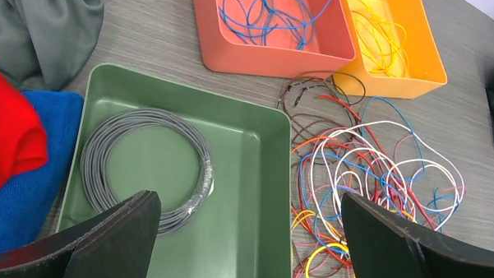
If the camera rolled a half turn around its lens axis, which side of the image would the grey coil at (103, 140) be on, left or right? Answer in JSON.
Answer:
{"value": "right"}
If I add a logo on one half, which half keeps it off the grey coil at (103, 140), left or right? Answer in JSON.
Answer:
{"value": "right"}
